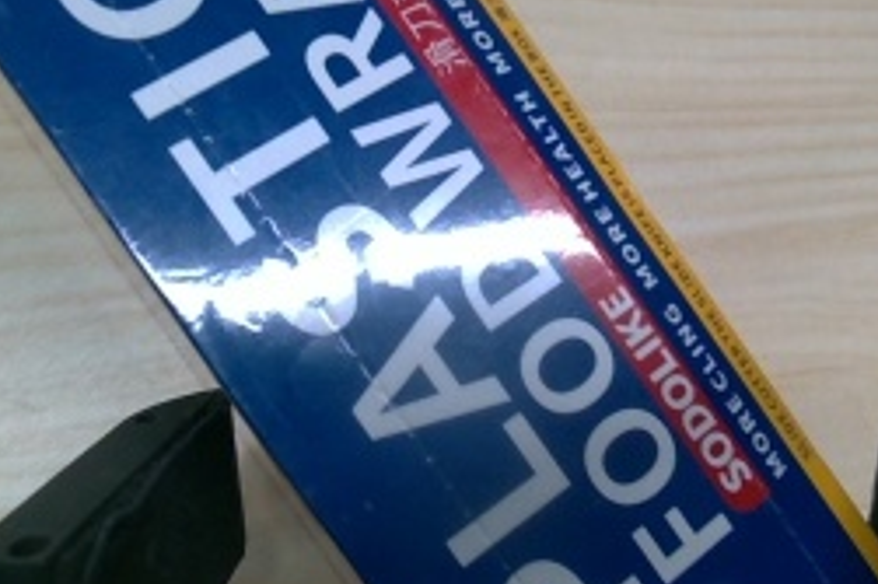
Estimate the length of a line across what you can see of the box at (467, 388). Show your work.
Actual size ≈ 4.3 cm
Edges: (306, 502), (655, 256)
Apparent size = √((655 − 306)² + (502 − 256)²) = 427 px
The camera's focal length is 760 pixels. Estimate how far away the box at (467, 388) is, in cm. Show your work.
Distance = focal length × actual size ÷ apparent size = 760 × 4.3 ÷ 427 = 7.7 cm
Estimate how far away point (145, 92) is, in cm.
7.1
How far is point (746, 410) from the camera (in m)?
0.080
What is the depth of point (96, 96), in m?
0.070
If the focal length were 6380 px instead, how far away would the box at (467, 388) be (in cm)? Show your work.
Distance = focal length × actual size ÷ apparent size = 6380 × 4.3 ÷ 427 = 64.2 cm
